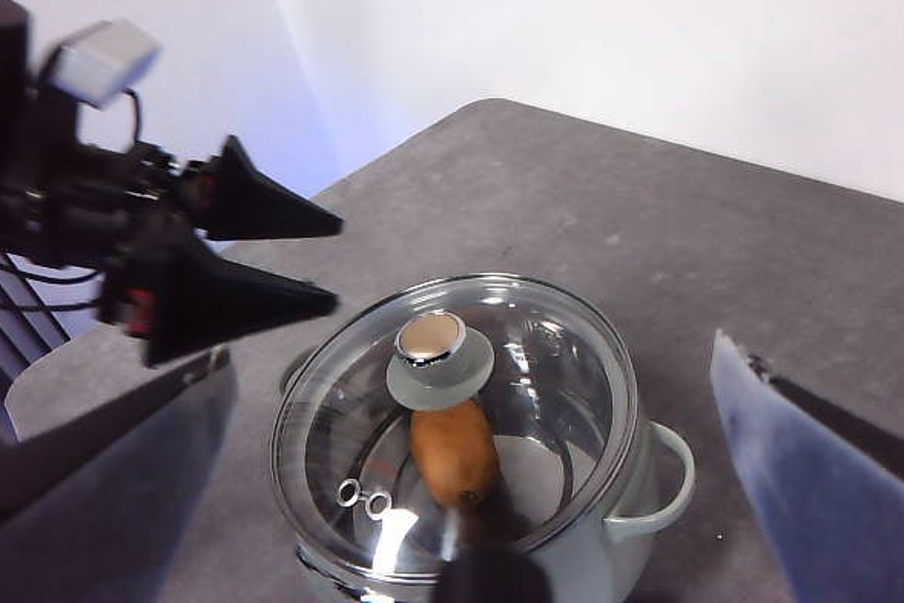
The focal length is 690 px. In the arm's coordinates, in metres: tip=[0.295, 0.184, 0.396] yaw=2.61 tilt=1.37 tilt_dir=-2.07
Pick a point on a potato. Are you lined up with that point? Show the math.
Potato: at (452, 453)
Where the gripper would land if it went straight down: below the picture
Error right in the picture ≈ -0.055 m
Error up in the picture ≈ 0.206 m
Picture right, in the arm's axes = (cos(yaw), sin(yaw)) = (cos(2.61), sin(2.61)) = (-0.862, 0.507)
Picture up, in the arm's axes = (-sin(yaw), cos(yaw)) = (-0.507, -0.862)
Move = error right * picture right + error up * picture up = -0.055 * (-0.862, 0.507) + 0.206 * (-0.507, -0.862) = (-0.057, -0.205) m
New position = tip + move = (0.295, 0.184) + (-0.057, -0.205) = (0.238, -0.021) m
Length of the move = sqrt((-0.057)^2 + (-0.205)^2) = 0.213 m
Lined up (within 0.02 m)? 0.213 >= 0.02, so no
